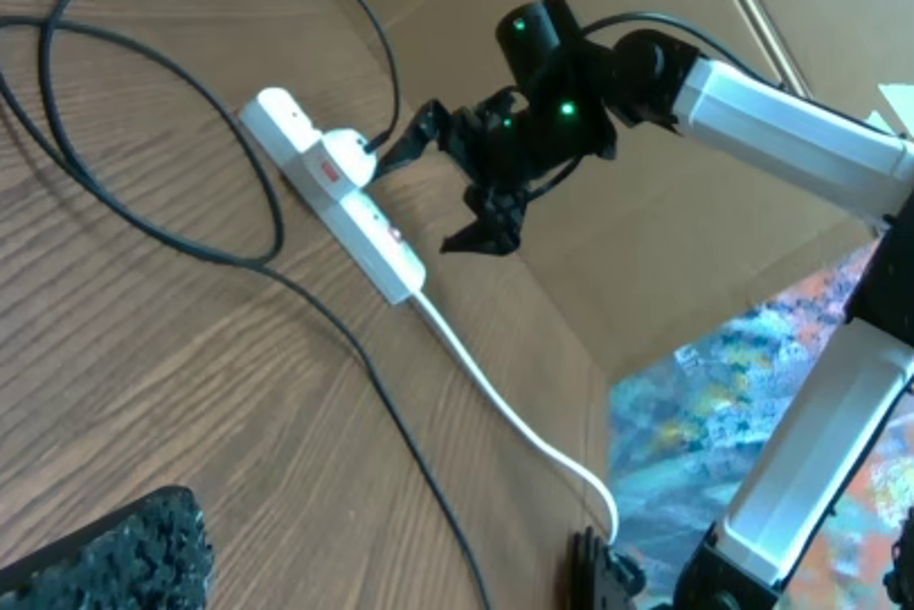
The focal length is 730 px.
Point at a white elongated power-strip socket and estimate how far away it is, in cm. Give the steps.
Pixel: (323, 158)
Opposite edges: (268, 87), (423, 280)
Apparent size = √((423 - 268)² + (280 - 87)²) = 248 px
Physical size ≈ 20.4 cm
Distance = focal length × physical size / apparent size = 730 × 20.4 / 248 = 60.0 cm
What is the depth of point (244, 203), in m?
0.524
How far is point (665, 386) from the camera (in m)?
1.123
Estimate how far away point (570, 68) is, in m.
0.590
